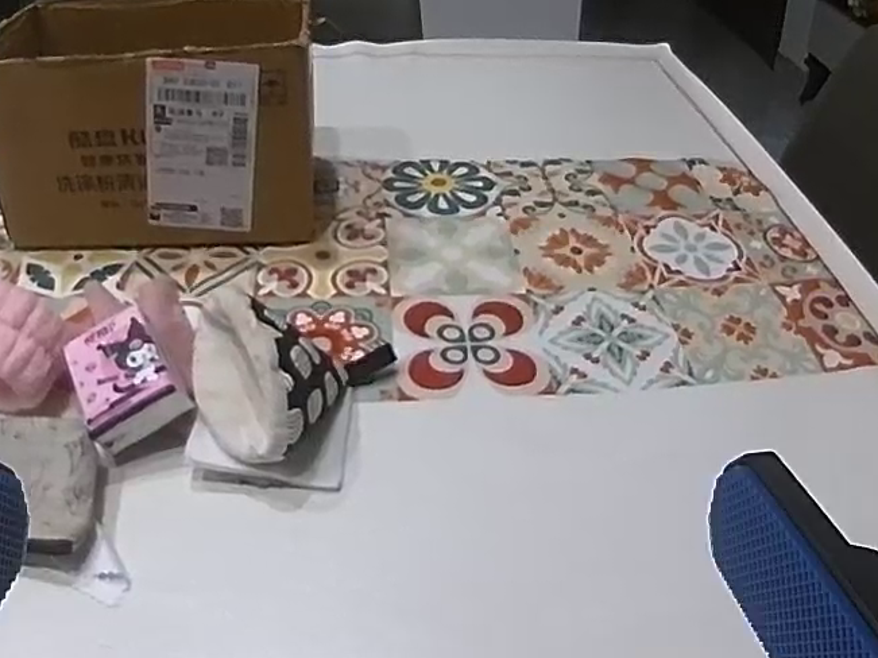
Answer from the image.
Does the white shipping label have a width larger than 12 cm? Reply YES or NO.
NO
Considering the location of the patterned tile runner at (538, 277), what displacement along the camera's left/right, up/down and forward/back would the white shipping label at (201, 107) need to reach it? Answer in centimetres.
22.4 right, 11.2 down, 2.7 forward
